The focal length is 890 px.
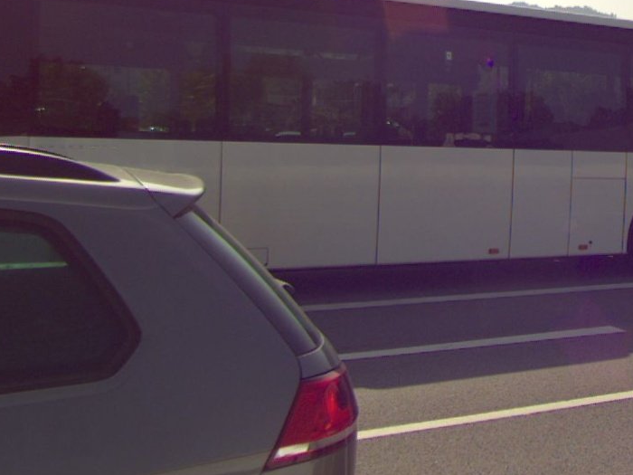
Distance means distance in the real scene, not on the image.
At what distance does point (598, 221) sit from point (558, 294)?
162 cm

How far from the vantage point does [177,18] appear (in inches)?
408

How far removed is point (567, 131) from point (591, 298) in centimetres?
214

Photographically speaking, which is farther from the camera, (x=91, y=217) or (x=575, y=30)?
(x=575, y=30)

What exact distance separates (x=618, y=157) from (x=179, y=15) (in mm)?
5198

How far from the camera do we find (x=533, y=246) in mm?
9661

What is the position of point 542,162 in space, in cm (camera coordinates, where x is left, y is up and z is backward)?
(-247, 77, -955)

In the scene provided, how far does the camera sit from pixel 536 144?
9522mm

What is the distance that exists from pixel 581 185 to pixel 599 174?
0.28 metres

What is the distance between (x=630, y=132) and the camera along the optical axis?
9774 mm

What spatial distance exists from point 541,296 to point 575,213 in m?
1.45

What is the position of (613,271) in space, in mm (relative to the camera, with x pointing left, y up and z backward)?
(-3391, -416, -9895)

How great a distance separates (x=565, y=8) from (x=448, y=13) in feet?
4.93

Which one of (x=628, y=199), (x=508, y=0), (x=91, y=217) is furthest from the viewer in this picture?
(x=628, y=199)

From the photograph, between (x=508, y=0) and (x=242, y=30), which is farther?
(x=242, y=30)

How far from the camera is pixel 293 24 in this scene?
10773 millimetres

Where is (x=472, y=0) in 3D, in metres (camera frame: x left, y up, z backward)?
(-1.63, 2.40, -9.20)

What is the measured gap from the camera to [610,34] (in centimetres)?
979

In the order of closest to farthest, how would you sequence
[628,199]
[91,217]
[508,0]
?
[91,217] < [508,0] < [628,199]

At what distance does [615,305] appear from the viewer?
26.2 feet

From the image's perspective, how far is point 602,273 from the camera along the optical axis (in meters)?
9.81

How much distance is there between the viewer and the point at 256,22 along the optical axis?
10.7 m
